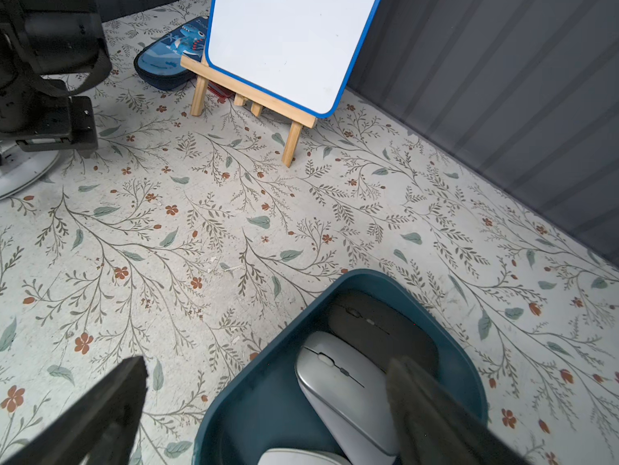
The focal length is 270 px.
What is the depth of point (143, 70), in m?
0.473
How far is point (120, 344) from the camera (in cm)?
28.5
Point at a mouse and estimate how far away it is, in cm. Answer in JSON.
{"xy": [364, 321], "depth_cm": 28.2}
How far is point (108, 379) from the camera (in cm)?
8.1
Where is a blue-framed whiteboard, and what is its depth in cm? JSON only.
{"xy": [288, 26], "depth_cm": 34.7}
